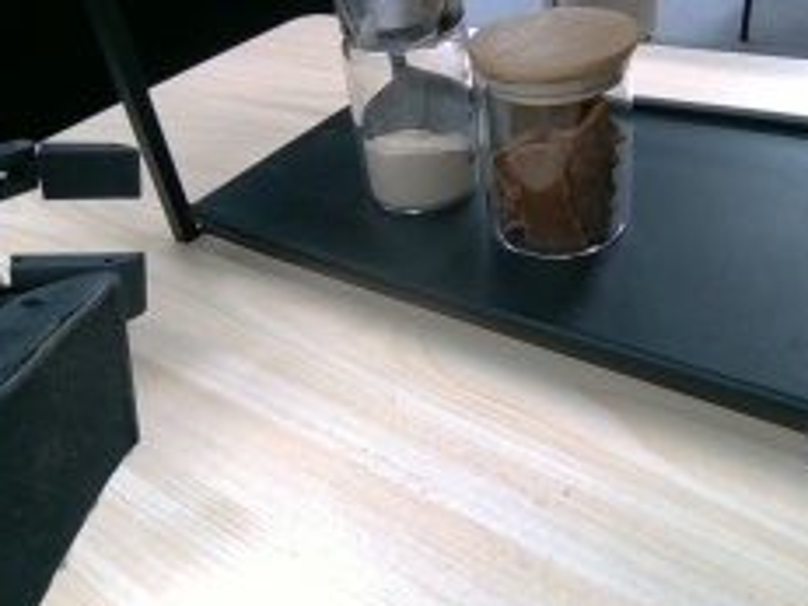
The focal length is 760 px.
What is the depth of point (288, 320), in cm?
33.4
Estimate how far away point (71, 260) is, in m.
0.237
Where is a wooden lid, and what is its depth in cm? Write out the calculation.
Location: (561, 43)
Edges: (470, 45), (634, 45)
Span in pixels = 634 - 470 = 164 px
Actual span ≈ 6.4 cm
Distance = focal length * actual span / span in pixels = 760 * 6.4 / 164 = 29.7 cm
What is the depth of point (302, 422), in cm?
28.2
